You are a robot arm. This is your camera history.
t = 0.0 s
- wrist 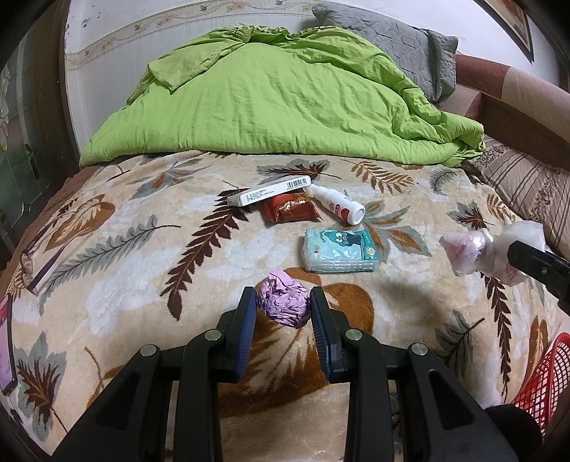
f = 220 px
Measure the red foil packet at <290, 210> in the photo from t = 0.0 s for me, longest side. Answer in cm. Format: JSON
{"estimate_cm": 7.0}
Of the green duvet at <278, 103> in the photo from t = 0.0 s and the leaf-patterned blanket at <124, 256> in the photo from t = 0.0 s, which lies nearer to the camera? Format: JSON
{"estimate": "leaf-patterned blanket"}
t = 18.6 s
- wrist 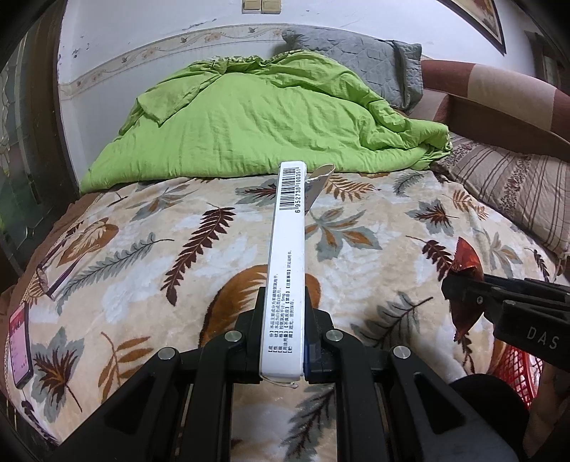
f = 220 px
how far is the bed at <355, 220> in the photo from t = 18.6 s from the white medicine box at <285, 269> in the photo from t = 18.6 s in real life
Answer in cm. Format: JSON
{"estimate_cm": 32.1}
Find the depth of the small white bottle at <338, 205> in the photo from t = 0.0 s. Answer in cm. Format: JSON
{"estimate_cm": 28.3}
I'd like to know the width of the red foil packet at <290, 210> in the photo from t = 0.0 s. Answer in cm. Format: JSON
{"estimate_cm": 3.7}
